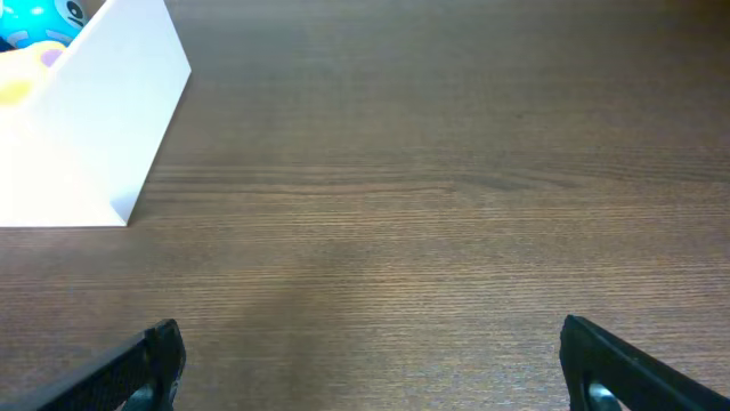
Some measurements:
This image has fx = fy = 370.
What two moves in the plane perpendicular to the gripper's axis would put the TCP in line with the toy at 37,21?
Answer: left: 24.6 cm; up: 8.2 cm
How much farther forward along the gripper's pointing direction is the toy at 37,21 than the fingertips?
Answer: 23.5 cm
